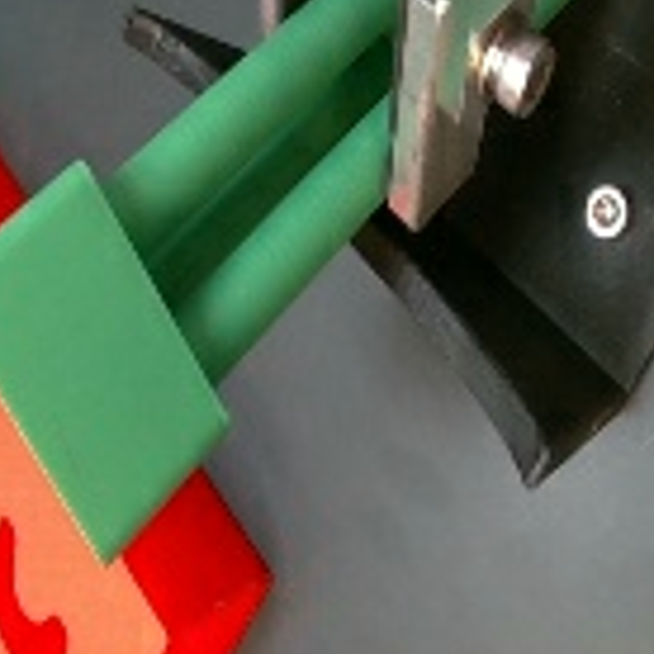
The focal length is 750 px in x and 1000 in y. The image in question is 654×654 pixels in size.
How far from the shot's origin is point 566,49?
185 mm

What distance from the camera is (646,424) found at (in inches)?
7.28

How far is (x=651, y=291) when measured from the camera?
17.7 cm

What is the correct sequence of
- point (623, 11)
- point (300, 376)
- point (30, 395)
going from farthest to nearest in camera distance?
point (300, 376)
point (623, 11)
point (30, 395)

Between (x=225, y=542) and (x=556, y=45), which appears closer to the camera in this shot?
(x=556, y=45)

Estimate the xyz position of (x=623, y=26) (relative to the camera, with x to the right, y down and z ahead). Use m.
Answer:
(0.072, -0.055, 0.177)

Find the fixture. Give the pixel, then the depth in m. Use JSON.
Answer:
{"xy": [613, 319], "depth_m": 0.181}

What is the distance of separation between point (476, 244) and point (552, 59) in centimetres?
7.8

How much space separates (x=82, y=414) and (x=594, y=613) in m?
0.142

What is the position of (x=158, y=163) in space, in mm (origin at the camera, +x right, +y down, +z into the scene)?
(-29, -21, 125)

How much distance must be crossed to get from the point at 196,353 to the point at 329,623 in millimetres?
130

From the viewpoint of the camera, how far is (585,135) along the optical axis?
0.601 ft

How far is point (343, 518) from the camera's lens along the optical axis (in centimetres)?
23.3

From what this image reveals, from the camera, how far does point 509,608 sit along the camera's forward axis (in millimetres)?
206

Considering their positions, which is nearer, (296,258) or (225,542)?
(296,258)

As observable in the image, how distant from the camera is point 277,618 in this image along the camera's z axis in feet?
0.812

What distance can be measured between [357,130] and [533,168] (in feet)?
0.204

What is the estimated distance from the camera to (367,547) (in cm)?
22.8
